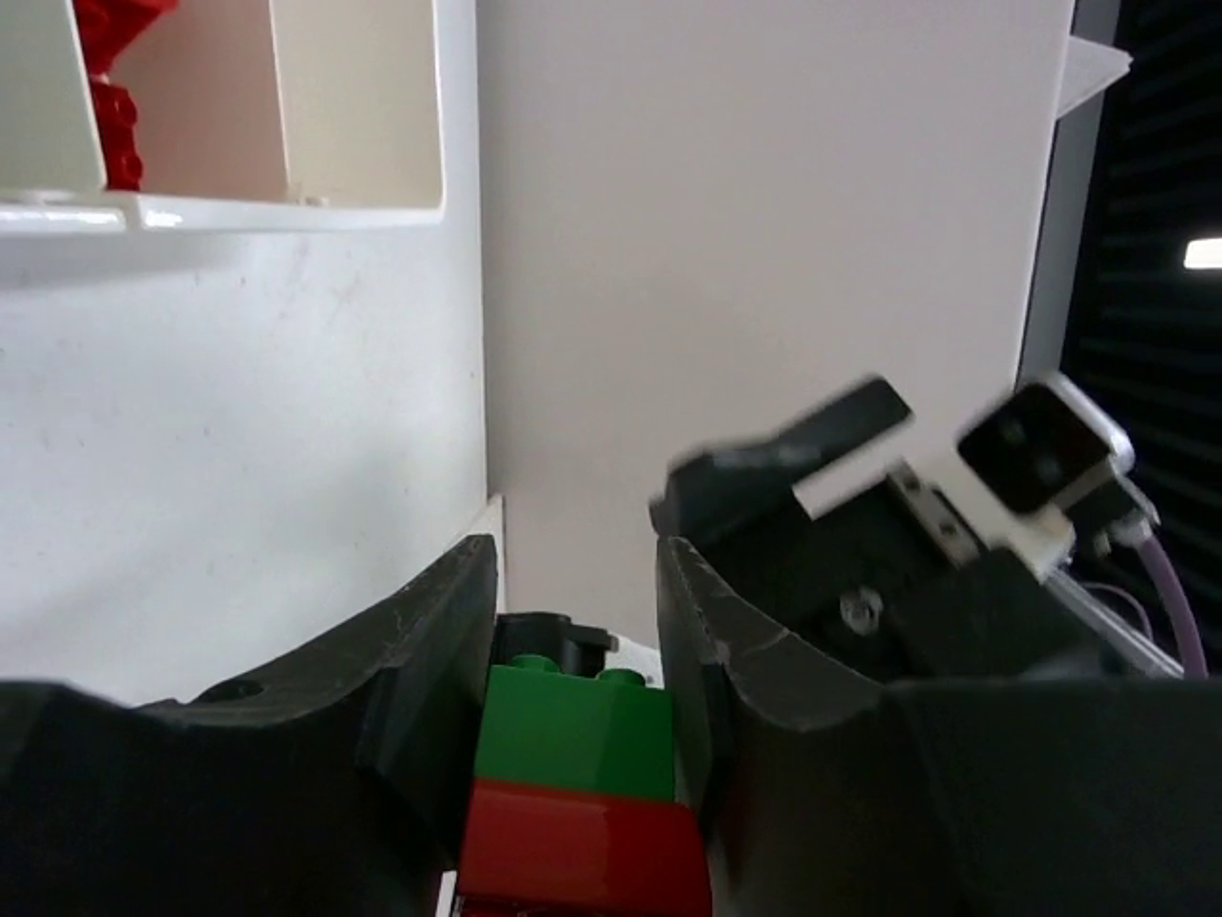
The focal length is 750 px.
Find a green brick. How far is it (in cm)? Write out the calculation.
Pixel: (558, 730)
Opposite edges: (573, 788), (589, 678)
Span in the image = sqrt((589 - 573)^2 + (788 - 678)^2) = 111 px
Real span: about 1.7 cm
Depth = focal length * real span / span in the image = 750 * 1.7 / 111 = 11.5 cm
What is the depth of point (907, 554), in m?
0.27
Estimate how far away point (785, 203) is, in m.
0.73
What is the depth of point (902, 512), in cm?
27.4
